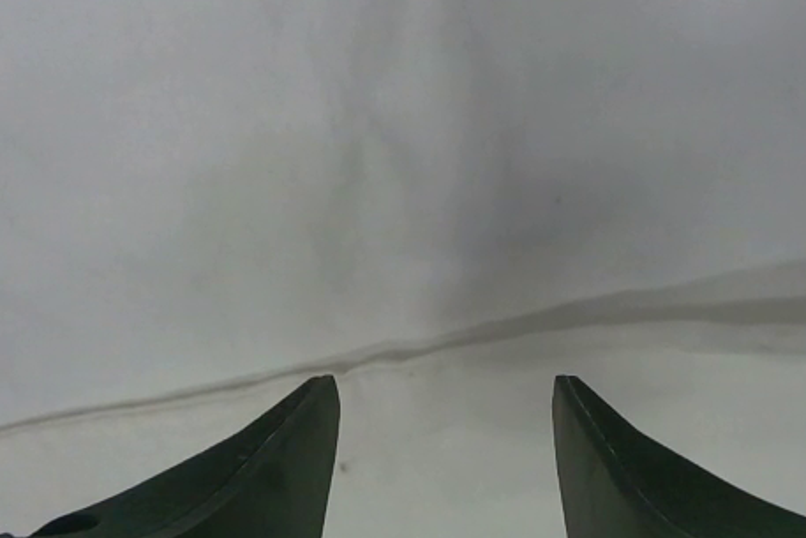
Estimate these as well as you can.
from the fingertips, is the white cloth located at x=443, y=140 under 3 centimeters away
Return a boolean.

False

